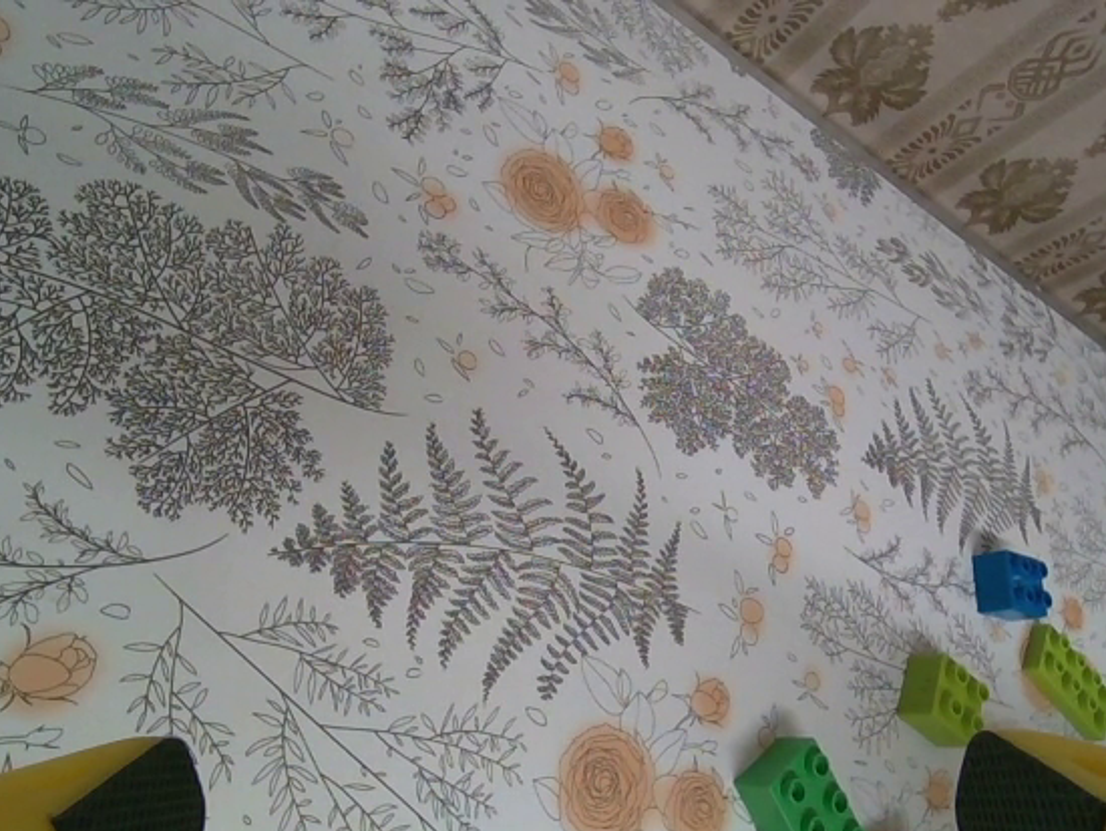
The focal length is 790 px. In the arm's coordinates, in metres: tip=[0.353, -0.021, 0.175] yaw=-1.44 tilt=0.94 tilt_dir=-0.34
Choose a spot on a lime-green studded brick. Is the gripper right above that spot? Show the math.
Lime-green studded brick: at (942, 699)
Spot straight below the gripper: (283, 771)
Offset right in the image ≈ 0.279 m
Offset up in the image ≈ 0.028 m
Image right, in the arm's axes = (cos(yaw), sin(yaw)) = (cos(-1.44), sin(-1.44)) = (0.130, -0.991)
Image up, in the arm's axes = (-sin(yaw), cos(yaw)) = (0.991, 0.130)
Move = offset right × image right + offset up × image up = 0.279 × (0.130, -0.991) + 0.028 × (0.991, 0.130) = (0.064, -0.273) m
Target = tip + move = (0.353, -0.021) + (0.064, -0.273) = (0.417, -0.294) m
Distance to move = √(0.064² + (-0.273)²) = 0.280 m
Lined up (within 0.02 m)? 0.280 ≥ 0.02, so no
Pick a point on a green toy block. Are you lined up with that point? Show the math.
Green toy block: at (807, 825)
Spot straight below the gripper: (283, 771)
Offset right in the image ≈ 0.185 m
Offset up in the image ≈ -0.020 m
Image right, in the arm's axes = (cos(yaw), sin(yaw)) = (cos(-1.44), sin(-1.44)) = (0.130, -0.991)
Image up, in the arm's axes = (-sin(yaw), cos(yaw)) = (0.991, 0.130)
Move = offset right × image right + offset up × image up = 0.185 × (0.130, -0.991) + (-0.020) × (0.991, 0.130) = (0.004, -0.186) m
Target = tip + move = (0.353, -0.021) + (0.004, -0.186) = (0.357, -0.207) m
Distance to move = √(0.004² + (-0.186)²) = 0.186 m
Lined up (within 0.02 m)? 0.186 ≥ 0.02, so no
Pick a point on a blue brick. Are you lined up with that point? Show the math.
Blue brick: at (1008, 578)
Spot straight below the gripper: (283, 771)
Offset right in the image ≈ 0.349 m
Offset up in the image ≈ 0.090 m
Image right, in the arm's axes = (cos(yaw), sin(yaw)) = (cos(-1.44), sin(-1.44)) = (0.130, -0.991)
Image up, in the arm's axes = (-sin(yaw), cos(yaw)) = (0.991, 0.130)
Move = offset right × image right + offset up × image up = 0.349 × (0.130, -0.991) + 0.090 × (0.991, 0.130) = (0.135, -0.334) m
Target = tip + move = (0.353, -0.021) + (0.135, -0.334) = (0.488, -0.355) m
Distance to move = √(0.135² + (-0.334)²) = 0.360 m
Lined up (within 0.02 m)? 0.360 ≥ 0.02, so no
